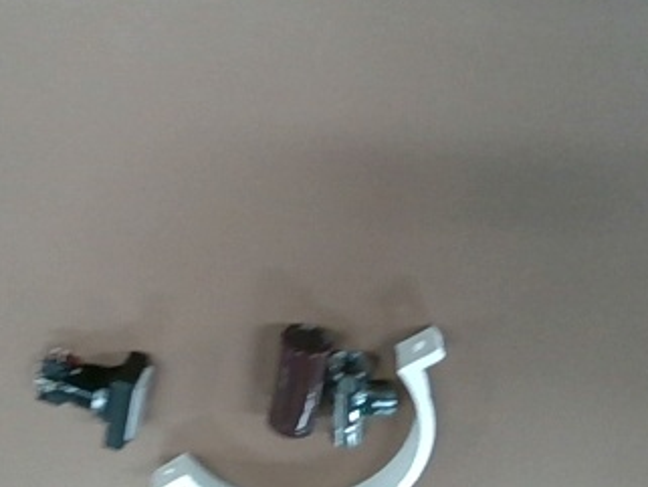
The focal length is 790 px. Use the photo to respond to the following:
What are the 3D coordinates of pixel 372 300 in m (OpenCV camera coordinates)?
(0.027, 0.032, 0.444)

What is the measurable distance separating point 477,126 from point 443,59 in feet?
0.128

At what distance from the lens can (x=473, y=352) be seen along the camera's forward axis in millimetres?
463

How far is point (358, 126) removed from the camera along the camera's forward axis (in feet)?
1.308

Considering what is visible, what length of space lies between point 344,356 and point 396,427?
67mm

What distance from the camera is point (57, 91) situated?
38.0 centimetres

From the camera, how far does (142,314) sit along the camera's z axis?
440 mm

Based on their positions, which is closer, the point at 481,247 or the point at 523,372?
the point at 481,247

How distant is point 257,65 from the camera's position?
1.253ft

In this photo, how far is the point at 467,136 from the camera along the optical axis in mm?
404

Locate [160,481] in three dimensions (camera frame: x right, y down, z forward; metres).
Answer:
(-0.102, 0.148, 0.475)

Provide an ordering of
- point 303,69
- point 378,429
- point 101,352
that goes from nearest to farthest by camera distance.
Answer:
point 303,69 < point 101,352 < point 378,429

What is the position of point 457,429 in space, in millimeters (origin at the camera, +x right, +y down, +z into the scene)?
(81, 115, 488)

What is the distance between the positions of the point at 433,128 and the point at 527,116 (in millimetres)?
47

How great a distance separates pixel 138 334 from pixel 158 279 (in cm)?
3.9

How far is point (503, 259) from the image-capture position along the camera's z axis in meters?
0.437

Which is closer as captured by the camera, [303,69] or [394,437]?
[303,69]

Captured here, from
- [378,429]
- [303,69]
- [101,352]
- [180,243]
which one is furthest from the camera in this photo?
[378,429]

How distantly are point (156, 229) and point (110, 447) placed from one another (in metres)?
0.135

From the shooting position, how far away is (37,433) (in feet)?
1.553

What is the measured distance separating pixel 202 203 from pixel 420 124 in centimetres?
11.9

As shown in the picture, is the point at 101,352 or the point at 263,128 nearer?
the point at 263,128

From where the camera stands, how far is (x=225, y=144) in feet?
1.308
